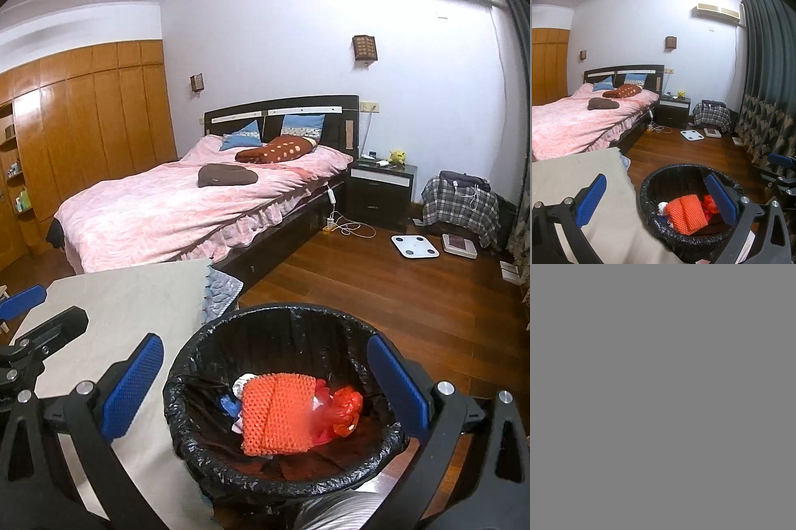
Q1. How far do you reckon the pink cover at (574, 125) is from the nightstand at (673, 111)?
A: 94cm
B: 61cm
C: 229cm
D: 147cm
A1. D

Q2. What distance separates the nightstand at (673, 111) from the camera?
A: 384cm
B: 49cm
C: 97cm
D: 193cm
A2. D

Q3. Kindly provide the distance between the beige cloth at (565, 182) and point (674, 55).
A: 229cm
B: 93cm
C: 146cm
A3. A

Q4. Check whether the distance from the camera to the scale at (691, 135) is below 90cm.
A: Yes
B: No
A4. B

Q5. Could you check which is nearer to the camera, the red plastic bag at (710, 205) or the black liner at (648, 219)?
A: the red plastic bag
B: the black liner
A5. B

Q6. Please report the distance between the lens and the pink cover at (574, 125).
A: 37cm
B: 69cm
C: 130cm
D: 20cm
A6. B

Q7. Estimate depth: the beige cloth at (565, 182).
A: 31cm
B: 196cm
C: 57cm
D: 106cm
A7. A

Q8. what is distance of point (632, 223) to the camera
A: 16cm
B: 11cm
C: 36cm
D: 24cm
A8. D

